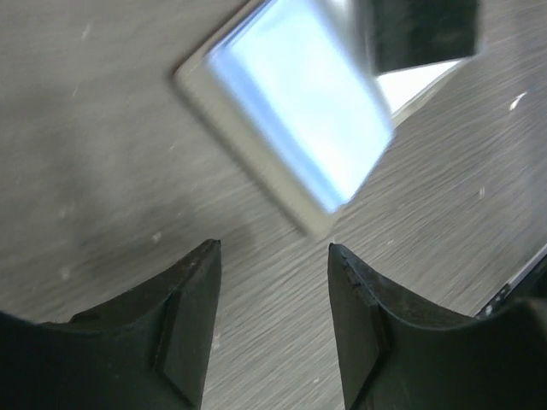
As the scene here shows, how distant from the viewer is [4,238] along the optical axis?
0.400 ft

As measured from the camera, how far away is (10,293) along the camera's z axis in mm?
124

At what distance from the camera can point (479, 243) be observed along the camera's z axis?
289 millimetres

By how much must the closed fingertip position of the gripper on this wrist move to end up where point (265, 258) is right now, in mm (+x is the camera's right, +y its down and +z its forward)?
(-4, 7, 30)

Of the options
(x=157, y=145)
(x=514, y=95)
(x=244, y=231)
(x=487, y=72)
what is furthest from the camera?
(x=514, y=95)

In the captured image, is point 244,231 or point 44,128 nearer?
point 44,128

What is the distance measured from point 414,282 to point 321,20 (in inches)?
6.88

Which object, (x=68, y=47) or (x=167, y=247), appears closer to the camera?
(x=68, y=47)

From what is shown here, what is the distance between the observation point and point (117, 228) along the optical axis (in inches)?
5.56

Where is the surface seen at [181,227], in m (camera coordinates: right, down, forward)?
(-0.038, 0.009, 0.155)

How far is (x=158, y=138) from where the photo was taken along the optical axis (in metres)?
0.147

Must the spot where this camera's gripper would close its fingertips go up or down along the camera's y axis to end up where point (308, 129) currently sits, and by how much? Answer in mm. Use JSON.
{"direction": "up", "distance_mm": 54}

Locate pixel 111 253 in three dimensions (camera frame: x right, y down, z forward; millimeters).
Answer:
(-62, 18, 141)

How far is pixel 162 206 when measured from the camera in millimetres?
150

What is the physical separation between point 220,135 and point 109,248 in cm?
6.5

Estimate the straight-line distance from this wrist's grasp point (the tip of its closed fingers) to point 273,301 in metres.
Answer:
0.046

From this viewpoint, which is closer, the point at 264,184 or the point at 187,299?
the point at 187,299

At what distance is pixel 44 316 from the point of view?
0.130 meters

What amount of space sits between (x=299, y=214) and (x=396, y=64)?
0.295ft

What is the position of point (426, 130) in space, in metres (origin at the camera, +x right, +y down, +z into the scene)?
(0.100, -0.049, 0.239)

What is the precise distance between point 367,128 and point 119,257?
0.136 meters

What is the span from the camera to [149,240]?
0.487 feet

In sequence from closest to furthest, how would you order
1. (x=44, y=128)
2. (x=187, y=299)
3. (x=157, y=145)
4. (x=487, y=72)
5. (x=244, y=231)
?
1. (x=187, y=299)
2. (x=44, y=128)
3. (x=157, y=145)
4. (x=244, y=231)
5. (x=487, y=72)

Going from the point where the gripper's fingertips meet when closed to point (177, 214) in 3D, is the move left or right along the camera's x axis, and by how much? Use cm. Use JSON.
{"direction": "left", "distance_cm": 4.0}

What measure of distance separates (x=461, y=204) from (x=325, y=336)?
0.148 meters

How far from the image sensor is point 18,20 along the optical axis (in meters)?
0.119

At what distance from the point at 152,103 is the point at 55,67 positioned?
3.4 cm
